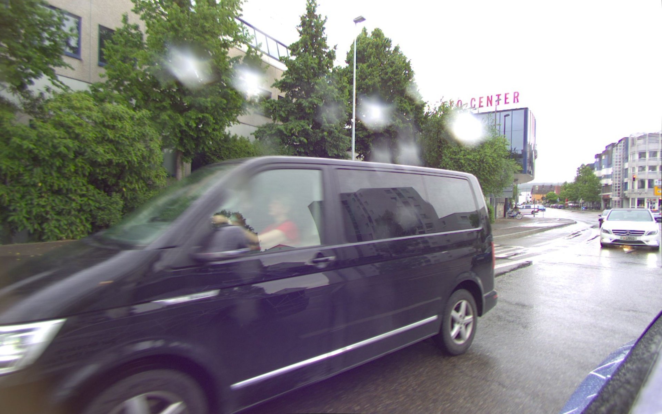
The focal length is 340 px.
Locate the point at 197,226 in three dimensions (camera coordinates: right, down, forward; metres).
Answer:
(-0.76, 0.13, 2.02)

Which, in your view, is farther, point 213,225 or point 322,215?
point 322,215

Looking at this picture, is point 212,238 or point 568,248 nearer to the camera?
point 212,238

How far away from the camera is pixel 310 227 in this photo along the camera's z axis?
2853 mm

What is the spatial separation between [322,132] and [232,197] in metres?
18.6

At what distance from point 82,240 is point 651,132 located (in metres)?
104

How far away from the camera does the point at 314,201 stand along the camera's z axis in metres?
2.73

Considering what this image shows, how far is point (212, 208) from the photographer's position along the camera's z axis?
2.09 metres

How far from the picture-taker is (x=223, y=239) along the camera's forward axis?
370 centimetres

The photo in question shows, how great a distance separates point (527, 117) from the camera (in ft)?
121

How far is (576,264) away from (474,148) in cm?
2189

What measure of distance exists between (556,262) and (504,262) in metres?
1.40

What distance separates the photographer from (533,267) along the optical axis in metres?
8.68

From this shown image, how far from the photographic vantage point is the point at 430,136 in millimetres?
28312

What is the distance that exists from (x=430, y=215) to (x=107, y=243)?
109 inches

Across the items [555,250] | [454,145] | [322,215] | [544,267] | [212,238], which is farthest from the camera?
[454,145]

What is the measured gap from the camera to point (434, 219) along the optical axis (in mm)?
3366

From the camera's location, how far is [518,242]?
14920 millimetres

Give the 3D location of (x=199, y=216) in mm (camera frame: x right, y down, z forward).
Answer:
(-726, 74, 1956)

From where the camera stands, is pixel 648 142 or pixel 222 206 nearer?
pixel 222 206

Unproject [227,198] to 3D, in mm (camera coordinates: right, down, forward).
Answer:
(-618, -29, 2142)

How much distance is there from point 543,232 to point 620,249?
8.99m

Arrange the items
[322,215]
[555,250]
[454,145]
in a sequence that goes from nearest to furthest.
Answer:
1. [322,215]
2. [555,250]
3. [454,145]
